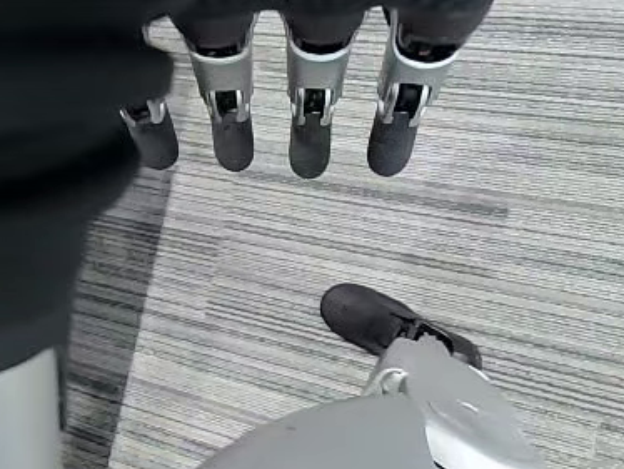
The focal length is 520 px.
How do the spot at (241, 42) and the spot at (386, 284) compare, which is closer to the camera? spot at (241, 42)
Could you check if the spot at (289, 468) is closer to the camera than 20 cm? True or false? true
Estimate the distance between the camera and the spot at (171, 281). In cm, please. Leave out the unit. 67.9
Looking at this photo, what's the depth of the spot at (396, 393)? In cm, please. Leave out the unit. 29.8
